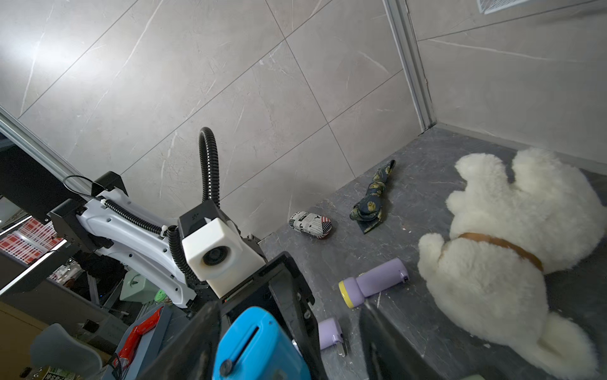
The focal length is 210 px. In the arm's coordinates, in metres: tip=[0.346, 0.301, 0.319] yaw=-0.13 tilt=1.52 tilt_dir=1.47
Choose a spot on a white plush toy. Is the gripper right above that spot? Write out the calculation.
White plush toy: at (532, 224)
Going straight down, the gripper lands: below the image
Gap right in the image ≈ 0.213 m
Gap up in the image ≈ 0.146 m
Image right, in the arm's axes = (cos(yaw), sin(yaw)) = (cos(-0.13), sin(-0.13)) = (0.992, -0.130)
Image up, in the arm's axes = (-sin(yaw), cos(yaw)) = (0.130, 0.992)
Move = gap right × image right + gap up × image up = 0.213 × (0.992, -0.130) + 0.146 × (0.130, 0.992) = (0.230, 0.117) m
Target = tip + move = (0.346, 0.301) + (0.230, 0.117) = (0.576, 0.418) m
Length of the move = √(0.230² + 0.117²) = 0.258 m
Lined up (within 0.02 m)? 0.258 ≥ 0.02, so no
